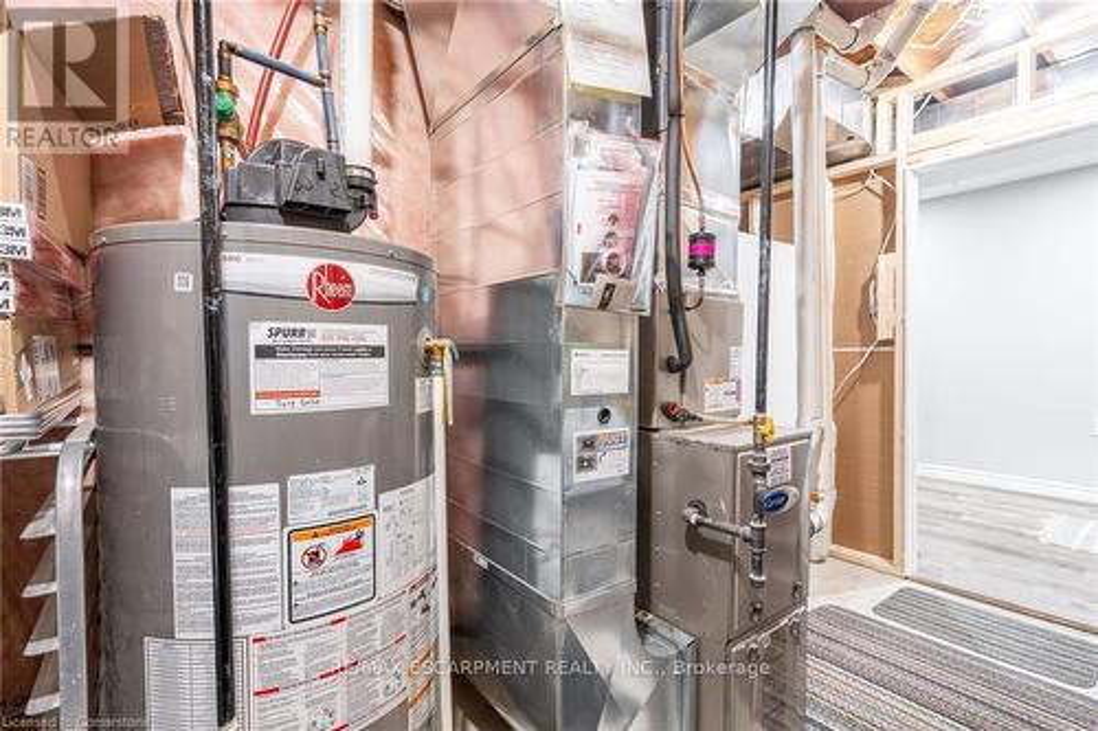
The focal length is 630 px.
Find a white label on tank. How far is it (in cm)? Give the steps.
Location: (299, 275)
Edge pixels: (222, 268), (418, 286)
Size in the image = sqrt((418 - 222)^2 + (286 - 268)^2) = 197 px
True size ≈ 29.6 cm
Distance = focal length * true size / size in the image = 630 * 29.6 / 197 = 94.7 cm
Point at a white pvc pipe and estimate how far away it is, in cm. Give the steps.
Location: (813, 271)
Edge pixels: (804, 29), (822, 556)
Size in the image = sqrt((822 - 804)^2 + (556 - 29)^2) = 527 px
True size ≈ 166.4 cm
Distance = focal length * true size / size in the image = 630 * 166.4 / 527 = 198.9 cm
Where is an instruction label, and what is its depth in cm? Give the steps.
Location: (332, 670)
Edge pixels: (249, 703), (407, 639)
Size in the image = sqrt((407 - 249)^2 + (703 - 639)^2) = 170 px
True size ≈ 27.3 cm
Distance = focal length * true size / size in the image = 630 * 27.3 / 170 = 101.2 cm
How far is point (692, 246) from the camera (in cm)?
144.6
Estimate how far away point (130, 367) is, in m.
0.946
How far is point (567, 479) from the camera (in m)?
1.258
